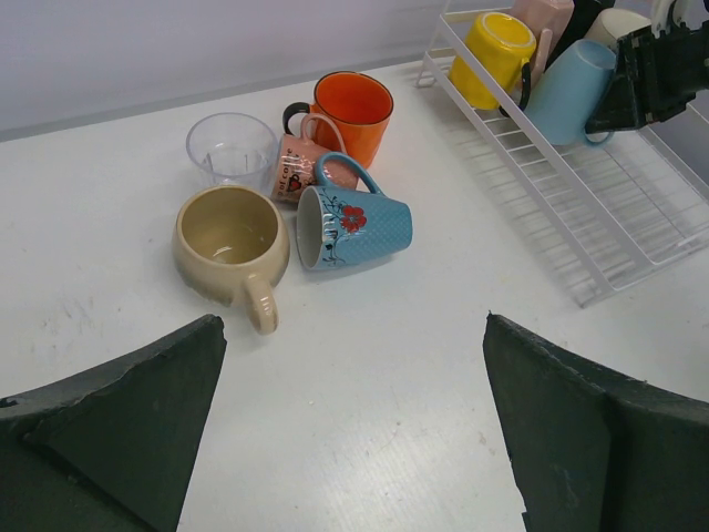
(1) Point to a small pink mug, then give the depth in centimeters. (Use 'N/A' if it's out of view.)
Solution: (297, 172), 44.2 centimetres
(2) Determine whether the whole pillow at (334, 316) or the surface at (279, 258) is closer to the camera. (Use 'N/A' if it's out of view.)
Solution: N/A
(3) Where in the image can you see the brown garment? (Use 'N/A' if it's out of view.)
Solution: N/A
(4) Locate an orange mug with one point. (Use 'N/A' if it's out of view.)
Solution: (352, 105)
